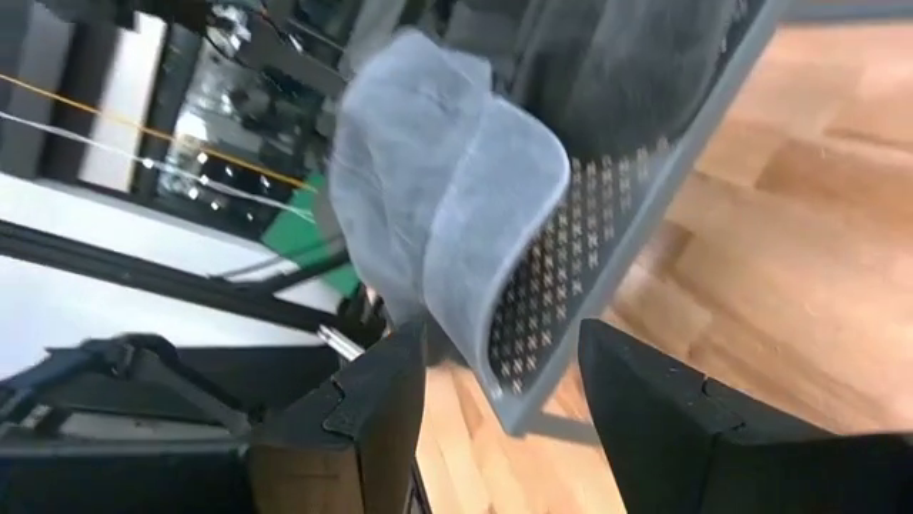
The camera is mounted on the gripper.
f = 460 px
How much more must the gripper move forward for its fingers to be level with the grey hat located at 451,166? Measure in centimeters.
The grey hat located at 451,166 is 14.7 centimeters ahead.
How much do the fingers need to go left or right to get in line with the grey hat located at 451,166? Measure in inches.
It's 0.7 inches to the left.
